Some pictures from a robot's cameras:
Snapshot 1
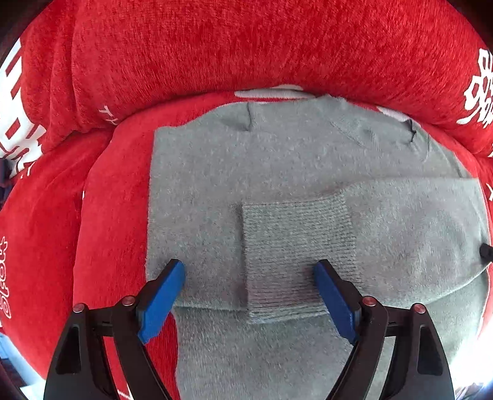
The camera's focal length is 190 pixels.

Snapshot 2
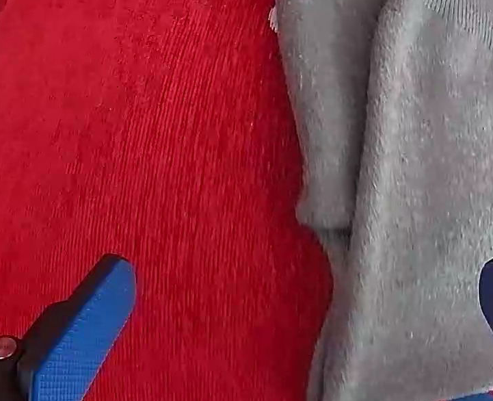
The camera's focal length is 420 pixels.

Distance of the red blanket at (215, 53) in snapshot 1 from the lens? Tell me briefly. From the lens, the red blanket at (215, 53) in snapshot 1 is about 14.1 cm away.
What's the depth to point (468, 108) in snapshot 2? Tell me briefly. Looking through the camera, point (468, 108) in snapshot 2 is about 18.8 cm away.
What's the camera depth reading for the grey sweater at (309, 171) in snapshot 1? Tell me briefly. The grey sweater at (309, 171) in snapshot 1 appears at a camera distance of 15.0 cm.
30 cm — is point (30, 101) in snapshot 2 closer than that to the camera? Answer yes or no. yes
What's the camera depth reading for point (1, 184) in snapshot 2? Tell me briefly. The z-distance from the camera to point (1, 184) in snapshot 2 is 16.9 cm.
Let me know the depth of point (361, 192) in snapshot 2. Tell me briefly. Point (361, 192) in snapshot 2 lies at roughly 16.1 cm from the camera.
